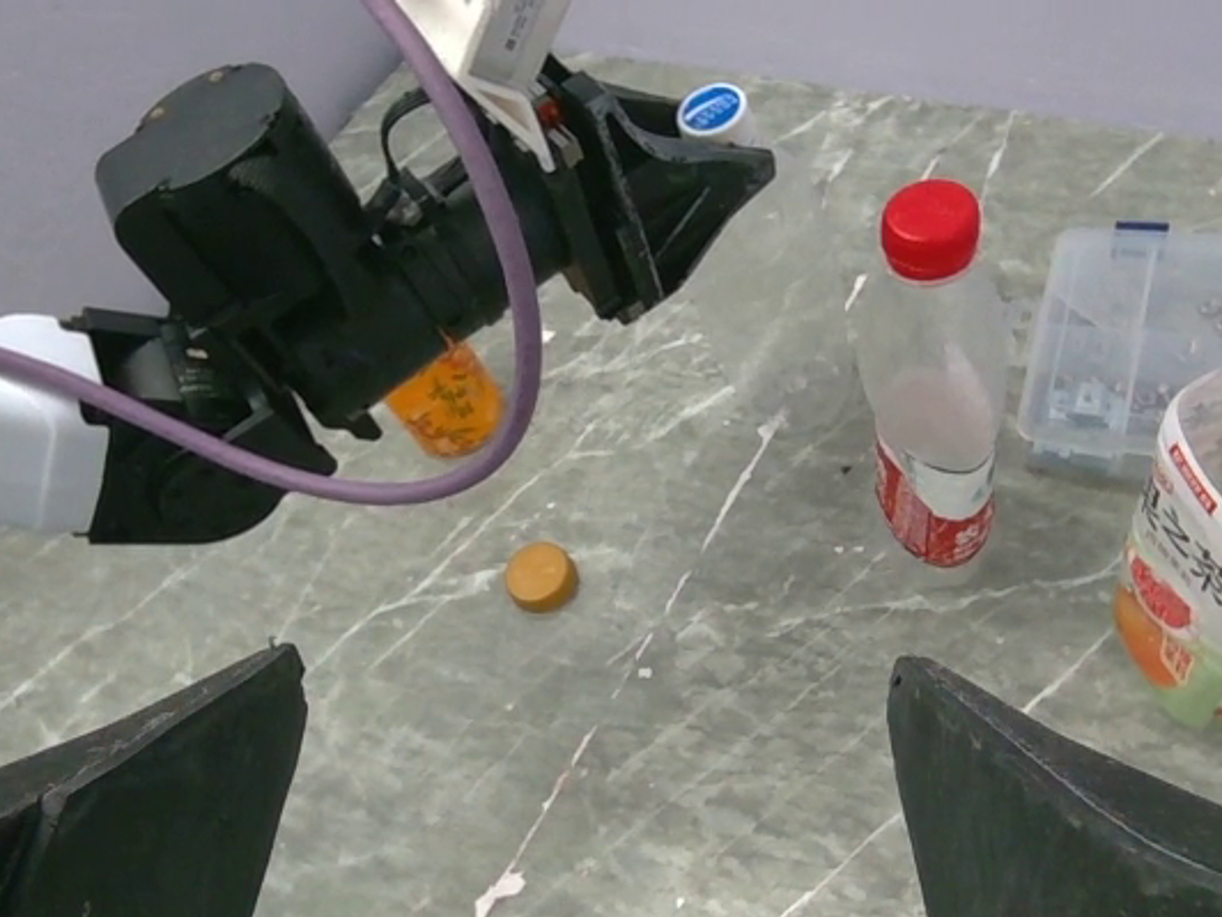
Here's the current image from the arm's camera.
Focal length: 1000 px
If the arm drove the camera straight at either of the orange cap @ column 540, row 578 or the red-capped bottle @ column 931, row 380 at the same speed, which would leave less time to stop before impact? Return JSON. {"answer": "the red-capped bottle"}
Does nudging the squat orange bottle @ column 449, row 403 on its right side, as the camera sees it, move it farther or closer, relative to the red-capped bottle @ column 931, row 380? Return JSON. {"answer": "farther"}
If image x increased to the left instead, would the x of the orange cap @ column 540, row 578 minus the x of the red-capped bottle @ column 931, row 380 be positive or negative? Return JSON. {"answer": "positive"}
